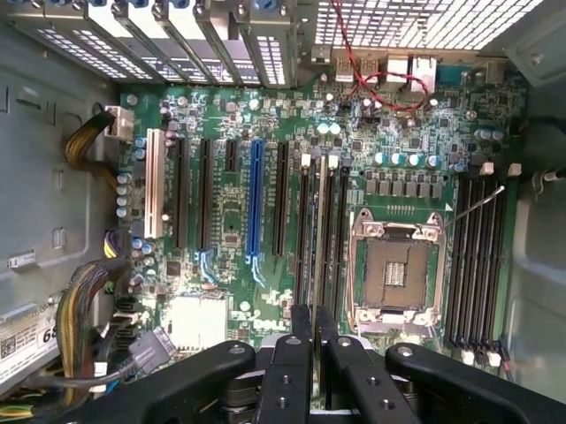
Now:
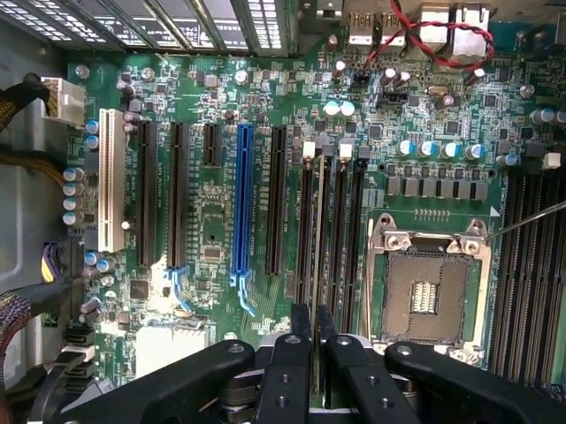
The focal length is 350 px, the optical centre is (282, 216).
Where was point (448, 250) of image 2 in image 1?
[413, 237]
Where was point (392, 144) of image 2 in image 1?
[369, 155]
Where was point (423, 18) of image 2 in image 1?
[389, 64]
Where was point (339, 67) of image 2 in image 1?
[328, 98]
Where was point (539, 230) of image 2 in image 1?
[483, 221]
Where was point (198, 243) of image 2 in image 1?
[220, 231]
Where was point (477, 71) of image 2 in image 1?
[431, 101]
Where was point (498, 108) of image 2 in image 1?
[450, 128]
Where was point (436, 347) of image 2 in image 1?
[405, 312]
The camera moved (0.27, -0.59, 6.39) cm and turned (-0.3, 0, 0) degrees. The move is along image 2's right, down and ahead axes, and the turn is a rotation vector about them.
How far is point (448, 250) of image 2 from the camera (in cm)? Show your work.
Match in image 1: (413, 237)
Lens distortion: small
With the camera's turn undone = (413, 237) rotated by (0.3, 0, 0) degrees = (413, 235)
Disparity in x = 413 - 448 = -35 px
Pixels from centre = 413 - 282 = 131 px
Depth = (focal length * move right - pixels from centre * move ahead) / disparity = (350 * 0.27 - 131 * 6.39) / (-35) = (94.5 - 837.09) / (-35) = -742.59 / (-35) = 21.2 cm
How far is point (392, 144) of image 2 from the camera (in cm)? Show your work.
Match in image 1: (369, 155)
Lens distortion: small
With the camera's turn undone = (369, 155) rotated by (0.3, 0, 0) degrees = (369, 153)
Disparity in x = 369 - 392 = -23 px
Pixels from centre = 369 - 282 = 87 px
Depth = (focal length * move right - pixels from centre * move ahead) / disparity = (350 * 0.27 - 87 * 6.39) / (-23) = (94.5 - 555.93) / (-23) = -461.43 / (-23) = 20.1 cm
